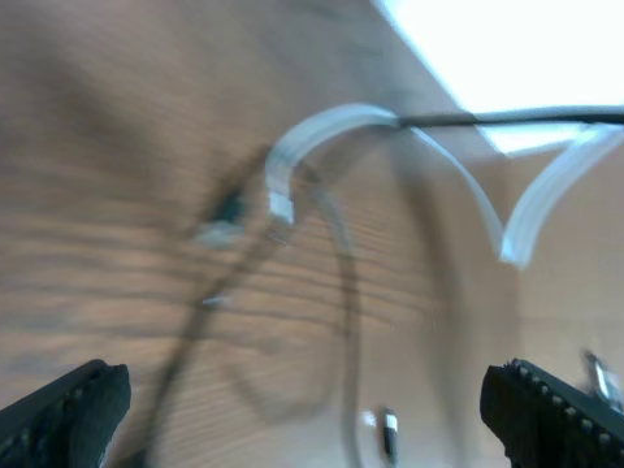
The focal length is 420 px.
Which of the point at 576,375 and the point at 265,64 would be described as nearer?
the point at 265,64

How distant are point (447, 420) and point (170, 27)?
1.658 ft

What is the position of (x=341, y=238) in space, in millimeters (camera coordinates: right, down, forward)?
(24, 4, 346)

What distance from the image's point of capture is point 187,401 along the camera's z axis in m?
0.204

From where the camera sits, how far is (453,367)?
1.807 ft

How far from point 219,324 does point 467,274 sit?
1.740 ft

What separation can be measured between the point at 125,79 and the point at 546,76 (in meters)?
0.695

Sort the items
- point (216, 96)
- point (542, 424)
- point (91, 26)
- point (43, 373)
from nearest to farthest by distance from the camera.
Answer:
point (542, 424)
point (43, 373)
point (91, 26)
point (216, 96)

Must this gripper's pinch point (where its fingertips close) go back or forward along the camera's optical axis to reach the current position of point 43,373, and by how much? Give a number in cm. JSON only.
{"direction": "forward", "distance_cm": 5.7}

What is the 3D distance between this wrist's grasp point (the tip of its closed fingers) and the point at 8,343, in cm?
11.5

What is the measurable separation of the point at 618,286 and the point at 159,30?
3.390 feet

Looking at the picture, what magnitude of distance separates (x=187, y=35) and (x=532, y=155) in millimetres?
992

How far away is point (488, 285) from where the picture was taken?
0.783 meters

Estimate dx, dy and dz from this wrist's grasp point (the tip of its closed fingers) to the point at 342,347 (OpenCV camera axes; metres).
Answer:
(0.025, 0.055, 0.234)

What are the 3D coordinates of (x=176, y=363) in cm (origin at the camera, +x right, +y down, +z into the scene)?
(-6.5, 6.2, 20.0)

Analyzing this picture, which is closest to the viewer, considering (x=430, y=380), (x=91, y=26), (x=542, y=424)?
(x=542, y=424)

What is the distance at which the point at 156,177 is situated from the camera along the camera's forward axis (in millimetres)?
203

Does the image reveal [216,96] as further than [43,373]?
Yes

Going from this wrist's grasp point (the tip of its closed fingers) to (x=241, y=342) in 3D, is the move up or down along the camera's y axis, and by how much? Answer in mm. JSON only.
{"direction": "down", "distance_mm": 27}

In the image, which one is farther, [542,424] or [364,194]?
[364,194]

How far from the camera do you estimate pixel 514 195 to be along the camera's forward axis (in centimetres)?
102.8

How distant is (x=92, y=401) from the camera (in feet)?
0.273

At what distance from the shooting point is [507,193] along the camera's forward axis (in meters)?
1.035

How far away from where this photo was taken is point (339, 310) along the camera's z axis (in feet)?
1.087

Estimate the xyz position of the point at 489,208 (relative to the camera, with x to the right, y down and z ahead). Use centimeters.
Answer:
(36.3, -5.2, 86.3)

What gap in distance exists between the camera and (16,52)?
0.514 ft

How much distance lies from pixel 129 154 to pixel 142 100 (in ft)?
0.094
